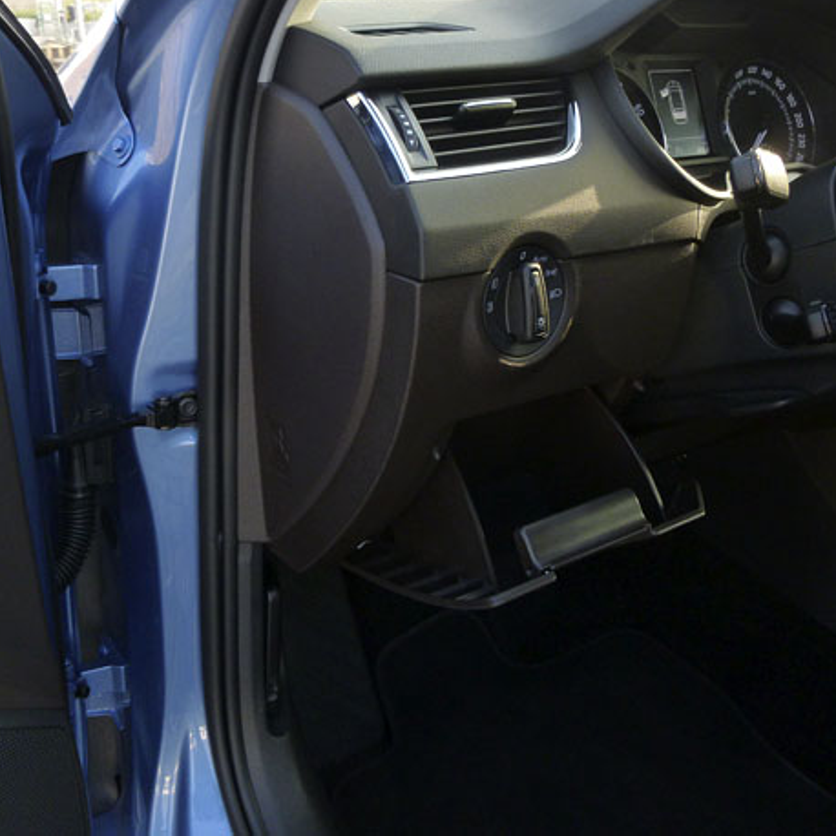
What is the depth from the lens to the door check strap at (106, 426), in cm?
74.0
